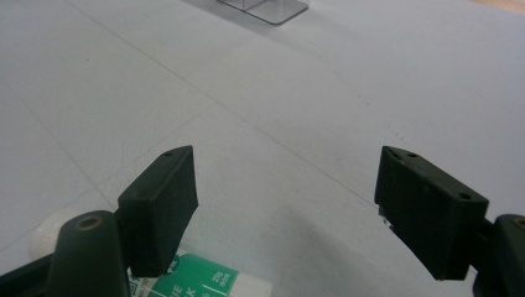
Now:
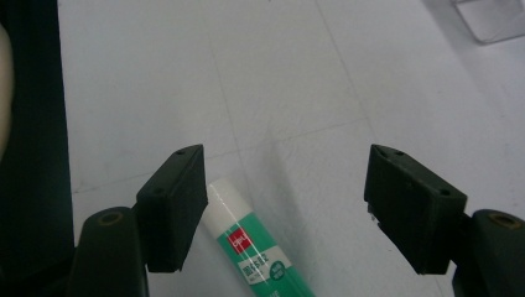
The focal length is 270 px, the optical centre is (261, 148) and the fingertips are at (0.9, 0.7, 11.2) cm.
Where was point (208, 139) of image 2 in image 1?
[54, 191]
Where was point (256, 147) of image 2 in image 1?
[116, 174]
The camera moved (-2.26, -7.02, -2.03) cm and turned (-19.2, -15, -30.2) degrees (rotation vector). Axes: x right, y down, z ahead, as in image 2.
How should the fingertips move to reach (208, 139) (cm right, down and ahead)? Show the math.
Match in image 1: (54, 191)
Lens distortion: small
Corrected for the turn = (54, 191) rotated by (19.2, 15, 30.2) degrees = (167, 19)
Parallax in y = 19 - 139 = -120 px
Pixels from centre = 19 - 148 = -129 px
Depth = (focal length * move down - pixels from centre * move ahead) / parallax = (270 * (-7.02) - (-129) * (-2.03)) / (-120) = (-1895.4 - 261.87) / (-120) = -2157.27 / (-120) = 18.0 cm
Right of the camera = (x - centre x) * depth / focal length = (208 - 261) * 18.0 / 270 = -3.5 cm
Down from the camera = (y - centre y) * depth / focal length = (139 - 148) * 18.0 / 270 = -0.6 cm
Offset = (right, down, depth) - fingertips = (-3.5, -0.6, 18.0) - (0.9, 0.7, 11.2) = (-4.4, -1.3, 6.8) cm
Between the fingers? no
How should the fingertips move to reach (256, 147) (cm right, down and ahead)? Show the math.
Match in image 1: (116, 174)
Lens distortion: small
Corrected for the turn = (116, 174) rotated by (19.2, 15, 30.2) degrees = (218, 30)
Parallax in y = 30 - 147 = -117 px
Pixels from centre = 30 - 148 = -118 px
Depth = (focal length * move down - pixels from centre * move ahead) / parallax = (270 * (-7.02) - (-118) * (-2.03)) / (-117) = (-1895.4 - 239.54) / (-117) = -2134.94 / (-117) = 18.2 cm
Right of the camera = (x - centre x) * depth / focal length = (256 - 261) * 18.2 / 270 = -0.3 cm
Down from the camera = (y - centre y) * depth / focal length = (147 - 148) * 18.2 / 270 = -0.1 cm
Offset = (right, down, depth) - fingertips = (-0.3, -0.1, 18.2) - (0.9, 0.7, 11.2) = (-1.2, -0.8, 7.0) cm
Between the fingers? no
